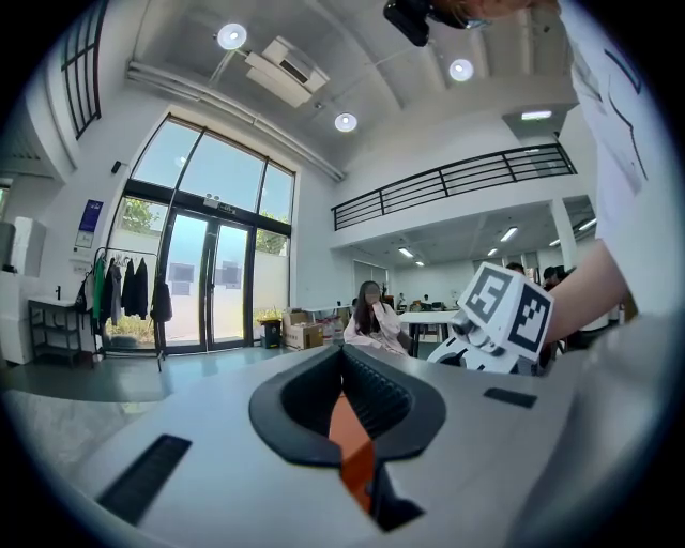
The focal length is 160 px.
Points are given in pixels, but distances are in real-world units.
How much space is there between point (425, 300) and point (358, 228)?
5.552m

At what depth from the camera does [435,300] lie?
7.059 metres

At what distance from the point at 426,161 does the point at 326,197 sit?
2845 millimetres

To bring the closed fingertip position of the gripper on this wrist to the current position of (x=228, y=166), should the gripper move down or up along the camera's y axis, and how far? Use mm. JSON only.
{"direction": "up", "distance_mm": 2275}

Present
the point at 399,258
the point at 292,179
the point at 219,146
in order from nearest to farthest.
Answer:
the point at 219,146, the point at 292,179, the point at 399,258

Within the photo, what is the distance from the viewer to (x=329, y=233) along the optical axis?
449.2 centimetres

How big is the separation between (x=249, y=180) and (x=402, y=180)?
351.0 cm

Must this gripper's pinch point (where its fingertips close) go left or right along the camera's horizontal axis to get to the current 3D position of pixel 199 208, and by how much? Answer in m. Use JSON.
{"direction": "left", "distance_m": 2.520}

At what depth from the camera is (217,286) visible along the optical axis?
250.2 cm

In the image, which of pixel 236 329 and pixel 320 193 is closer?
pixel 236 329

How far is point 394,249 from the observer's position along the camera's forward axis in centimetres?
543.8

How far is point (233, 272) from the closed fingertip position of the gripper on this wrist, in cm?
336.4

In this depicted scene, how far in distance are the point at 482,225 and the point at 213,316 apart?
597.3 centimetres

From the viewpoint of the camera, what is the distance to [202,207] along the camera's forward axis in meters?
2.252

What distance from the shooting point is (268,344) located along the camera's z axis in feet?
9.340

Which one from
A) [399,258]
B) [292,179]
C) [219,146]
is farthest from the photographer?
[399,258]

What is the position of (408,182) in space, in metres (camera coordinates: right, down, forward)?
(1.582, -2.088, 3.359)

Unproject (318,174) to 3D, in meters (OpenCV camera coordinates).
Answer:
(-0.667, -2.831, 4.316)

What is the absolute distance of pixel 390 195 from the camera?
11.983ft

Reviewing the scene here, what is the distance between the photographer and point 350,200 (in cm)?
422.7

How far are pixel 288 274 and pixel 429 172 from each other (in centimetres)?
400.9

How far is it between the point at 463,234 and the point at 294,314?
469.3 cm

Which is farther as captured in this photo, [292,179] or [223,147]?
[292,179]

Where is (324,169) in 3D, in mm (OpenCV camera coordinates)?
(-478, -2988, 4279)

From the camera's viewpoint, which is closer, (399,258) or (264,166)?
(264,166)

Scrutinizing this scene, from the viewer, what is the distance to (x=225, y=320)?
2.545 meters

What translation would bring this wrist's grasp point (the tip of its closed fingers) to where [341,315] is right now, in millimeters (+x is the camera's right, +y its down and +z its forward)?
(14, 1094, 3964)
